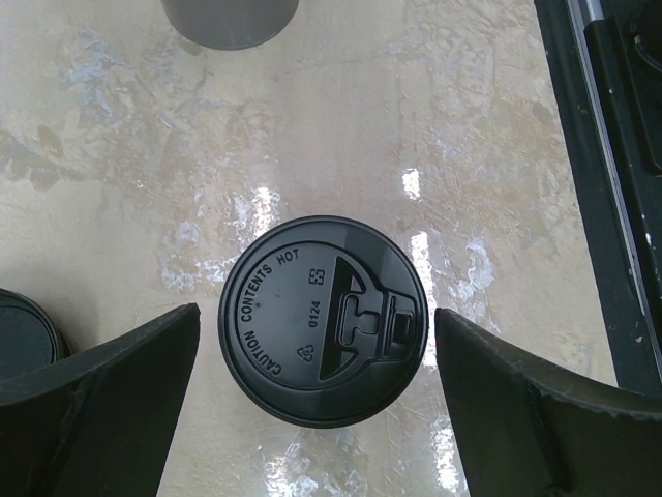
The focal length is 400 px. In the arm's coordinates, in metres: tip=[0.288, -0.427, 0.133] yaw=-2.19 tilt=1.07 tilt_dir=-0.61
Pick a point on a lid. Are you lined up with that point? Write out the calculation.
Lid: pixel (323, 313)
Spot straight below the gripper: (317, 320)
Gap right in the picture: about 0.003 m
Gap up in the picture: about 0.003 m
Picture right, in the arm's axes = (cos(yaw), sin(yaw)) = (cos(-2.19), sin(-2.19)) = (-0.580, -0.814)
Picture up, in the arm's axes = (-sin(yaw), cos(yaw)) = (0.814, -0.580)
Move = gap right * picture right + gap up * picture up = 0.003 * (-0.580, -0.814) + 0.003 * (0.814, -0.580) = (0.001, -0.004) m
Target = tip + move = (0.288, -0.427) + (0.001, -0.004) = (0.289, -0.431) m
Length of the move = sqrt(0.001^2 + (-0.004)^2) = 0.004 m
Lined up (within 0.02 m)? 0.004 < 0.02, so yes
